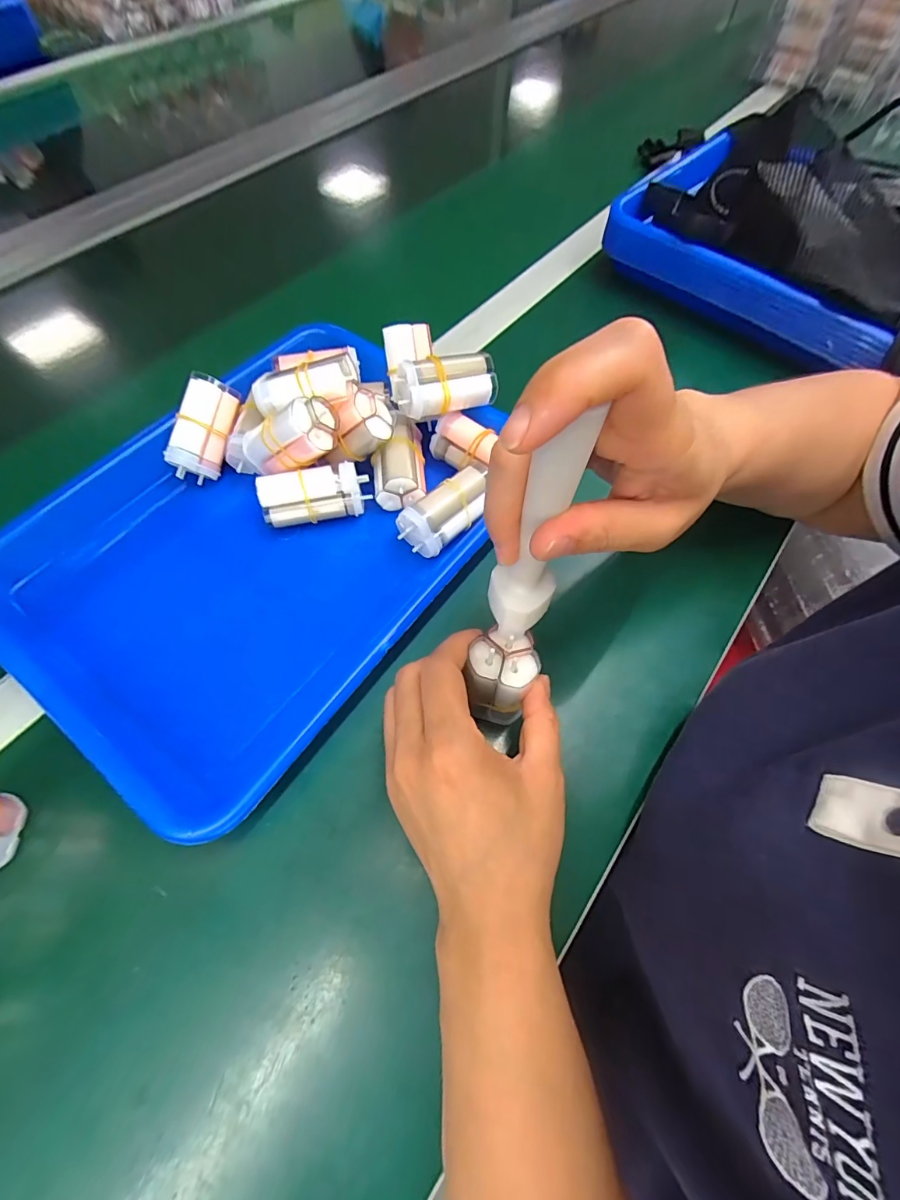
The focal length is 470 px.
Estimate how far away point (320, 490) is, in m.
0.305
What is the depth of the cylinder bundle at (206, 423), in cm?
32.7
